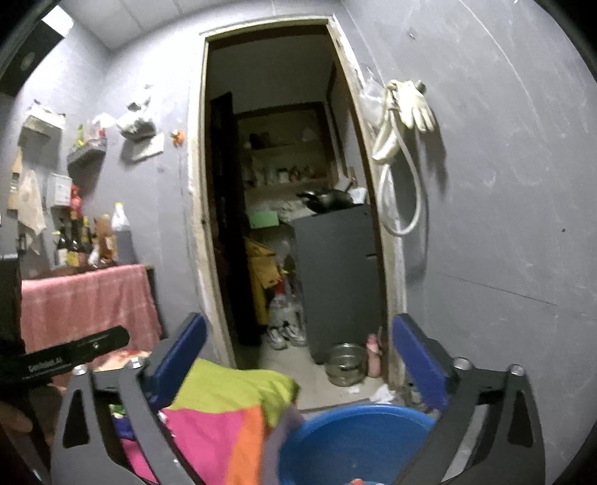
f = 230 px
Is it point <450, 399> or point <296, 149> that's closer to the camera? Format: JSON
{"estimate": "point <450, 399>"}
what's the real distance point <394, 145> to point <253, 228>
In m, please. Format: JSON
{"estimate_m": 1.50}
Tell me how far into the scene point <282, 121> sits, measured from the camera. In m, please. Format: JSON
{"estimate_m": 2.07}
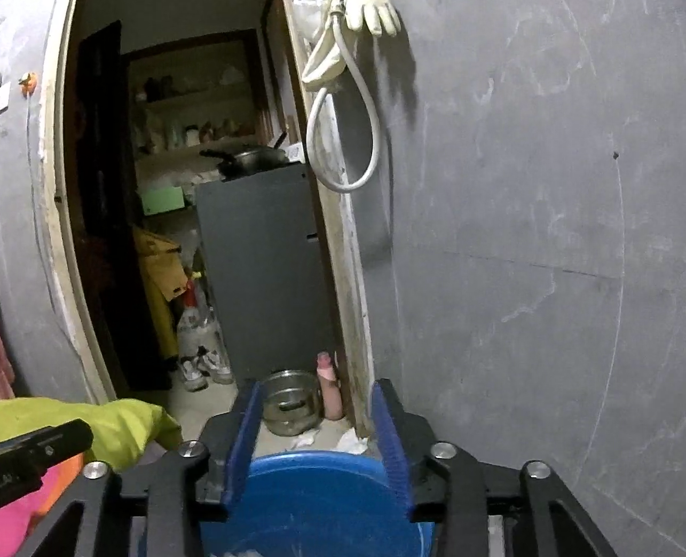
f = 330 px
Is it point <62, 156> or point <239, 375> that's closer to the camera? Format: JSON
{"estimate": "point <62, 156>"}
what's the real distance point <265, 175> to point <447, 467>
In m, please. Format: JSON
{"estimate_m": 1.14}
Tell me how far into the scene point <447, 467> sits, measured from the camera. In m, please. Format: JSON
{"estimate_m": 0.07}
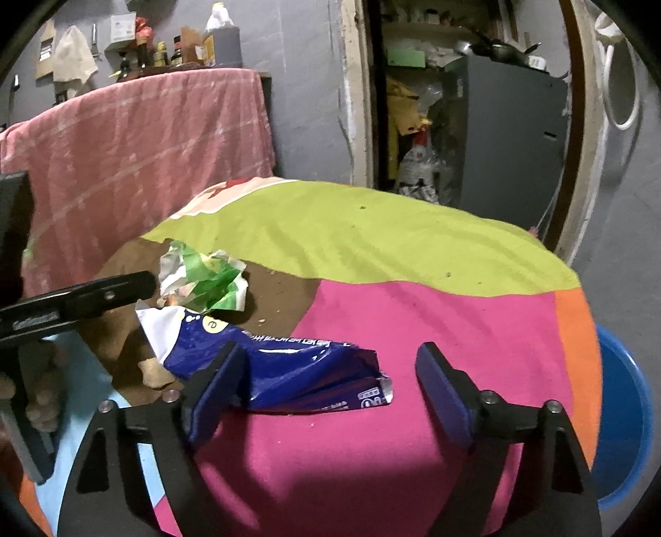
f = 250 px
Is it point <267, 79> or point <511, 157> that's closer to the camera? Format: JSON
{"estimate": "point <267, 79>"}
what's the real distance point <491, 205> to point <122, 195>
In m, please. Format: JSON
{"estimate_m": 1.19}
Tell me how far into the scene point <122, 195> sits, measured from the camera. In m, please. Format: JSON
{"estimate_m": 0.27}
